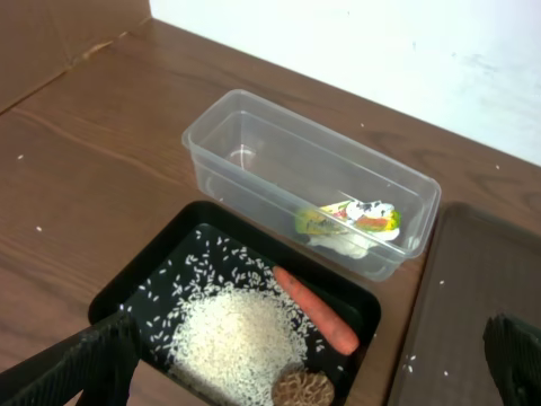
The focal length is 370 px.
the carrot left/right of gripper = Right.
gripper advance needed to reach the carrot = 24 cm.
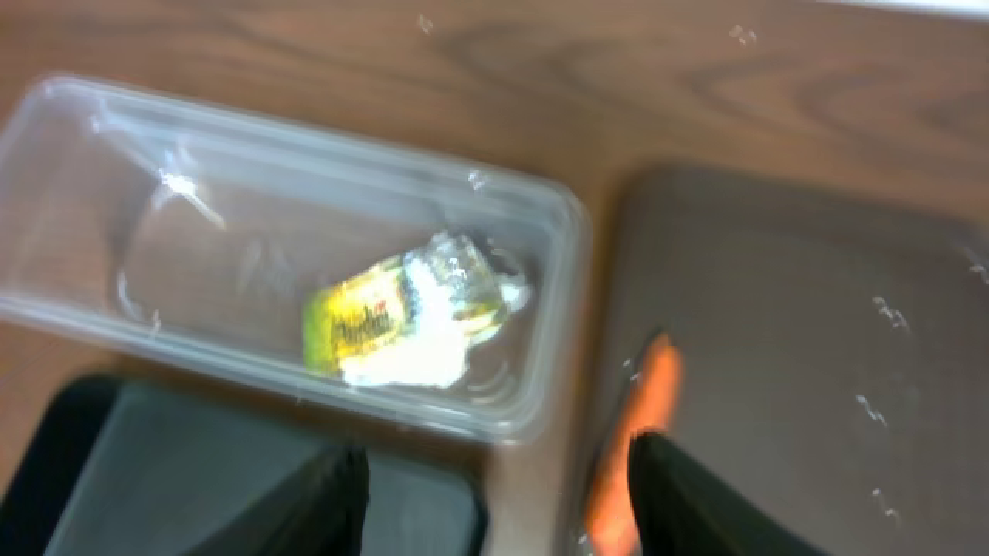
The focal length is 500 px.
the carrot left/right of gripper = Right.
gripper advance needed to reach the carrot = 14 cm.
